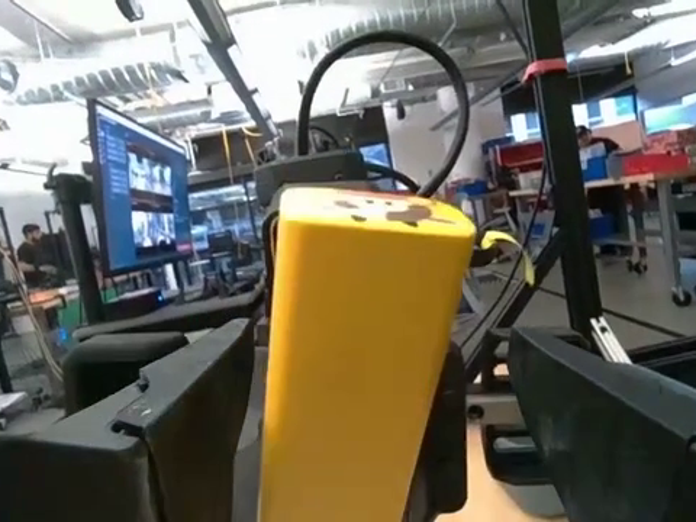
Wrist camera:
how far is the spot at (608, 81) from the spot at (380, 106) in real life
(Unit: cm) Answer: 258.6 cm
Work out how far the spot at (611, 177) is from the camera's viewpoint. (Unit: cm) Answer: 355.5 cm
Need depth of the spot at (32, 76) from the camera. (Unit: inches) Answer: 160.3 in
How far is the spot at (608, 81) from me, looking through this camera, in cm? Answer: 528.2 cm
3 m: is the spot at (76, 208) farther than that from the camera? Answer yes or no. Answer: no
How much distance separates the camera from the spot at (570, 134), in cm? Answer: 62.0 cm
